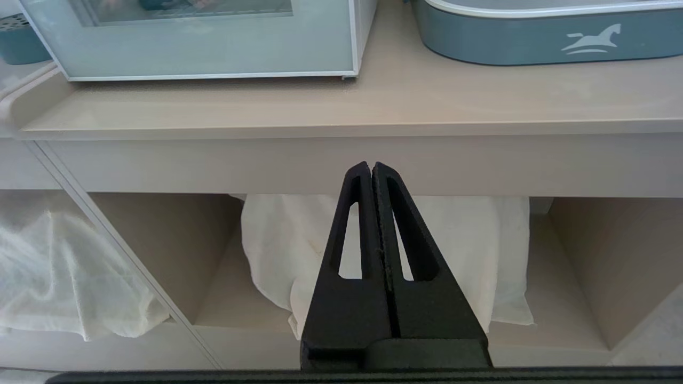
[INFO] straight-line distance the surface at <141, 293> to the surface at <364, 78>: 26 inches
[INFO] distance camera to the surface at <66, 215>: 28 inches
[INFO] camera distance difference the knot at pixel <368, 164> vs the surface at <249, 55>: no knot visible
